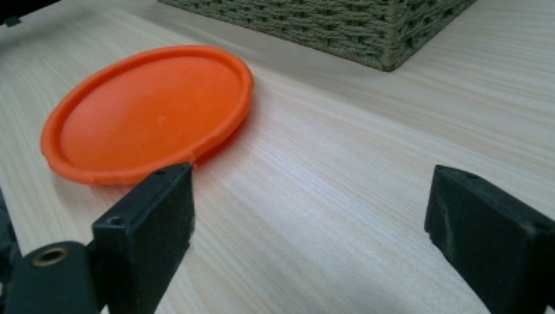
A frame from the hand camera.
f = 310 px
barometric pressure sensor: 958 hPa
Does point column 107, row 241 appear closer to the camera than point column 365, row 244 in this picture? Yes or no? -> yes
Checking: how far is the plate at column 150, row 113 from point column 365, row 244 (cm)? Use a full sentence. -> The actual distance between the plate at column 150, row 113 and point column 365, row 244 is close to 18.5 cm.
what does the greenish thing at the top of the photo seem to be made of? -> it looks like it's made of woven rope or some wicker-like fiber.
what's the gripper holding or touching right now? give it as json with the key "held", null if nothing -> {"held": null}
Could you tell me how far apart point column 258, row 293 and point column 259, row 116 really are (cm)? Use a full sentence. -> The segment joining point column 258, row 293 and point column 259, row 116 has a length of 12.2 cm.
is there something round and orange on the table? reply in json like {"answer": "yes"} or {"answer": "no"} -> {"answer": "yes"}
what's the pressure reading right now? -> the pressure sensor reads 958 hPa.
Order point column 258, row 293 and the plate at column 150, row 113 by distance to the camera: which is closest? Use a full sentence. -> Between the plate at column 150, row 113 and point column 258, row 293, the nearer to the camera turns out to be point column 258, row 293.
